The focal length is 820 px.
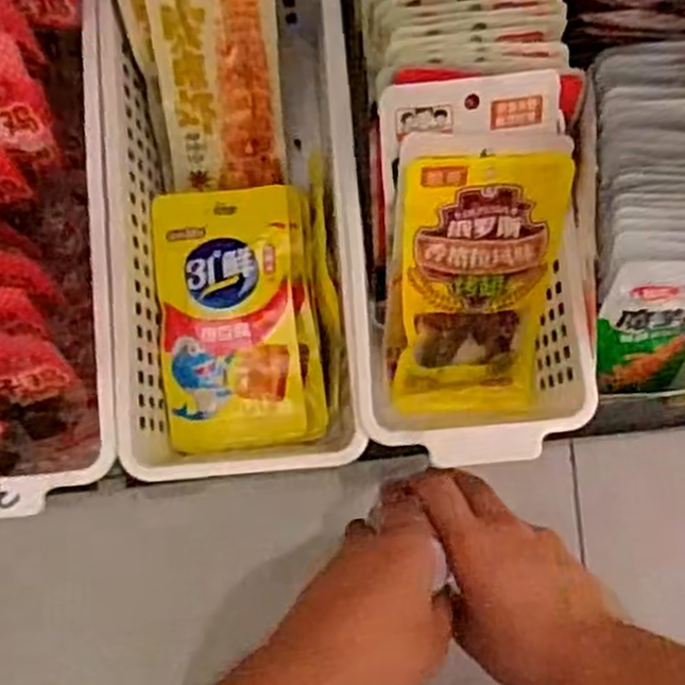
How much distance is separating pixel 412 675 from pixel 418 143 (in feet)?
0.82

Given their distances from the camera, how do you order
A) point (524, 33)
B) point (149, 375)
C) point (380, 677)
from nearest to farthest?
1. point (380, 677)
2. point (524, 33)
3. point (149, 375)

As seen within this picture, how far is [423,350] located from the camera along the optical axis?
485 mm

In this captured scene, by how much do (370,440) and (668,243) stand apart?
0.18 m

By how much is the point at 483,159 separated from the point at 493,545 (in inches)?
7.56

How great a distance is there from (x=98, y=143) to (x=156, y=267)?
0.234ft

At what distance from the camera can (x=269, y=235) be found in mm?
473

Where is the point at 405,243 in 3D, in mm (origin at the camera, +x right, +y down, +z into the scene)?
(34, -52, 439)

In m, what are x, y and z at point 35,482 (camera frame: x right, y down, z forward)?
(-0.151, 0.070, 0.418)

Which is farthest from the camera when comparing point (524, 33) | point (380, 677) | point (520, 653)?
point (524, 33)

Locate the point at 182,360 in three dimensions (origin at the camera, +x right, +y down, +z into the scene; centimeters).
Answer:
(-9.0, 1.1, 47.8)

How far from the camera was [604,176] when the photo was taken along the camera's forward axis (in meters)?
0.40

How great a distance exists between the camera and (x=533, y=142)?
414mm

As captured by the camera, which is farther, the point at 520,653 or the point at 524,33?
the point at 524,33

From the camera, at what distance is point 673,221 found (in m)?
0.38

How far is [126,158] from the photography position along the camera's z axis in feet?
1.52

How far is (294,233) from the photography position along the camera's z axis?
48.2 centimetres

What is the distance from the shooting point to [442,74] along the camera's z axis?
0.40m

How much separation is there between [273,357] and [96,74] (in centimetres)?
17.6

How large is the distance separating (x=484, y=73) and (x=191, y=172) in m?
0.20

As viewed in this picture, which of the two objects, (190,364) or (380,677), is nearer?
(380,677)

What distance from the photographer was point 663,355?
17.52 inches

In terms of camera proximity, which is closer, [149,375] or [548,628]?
[548,628]
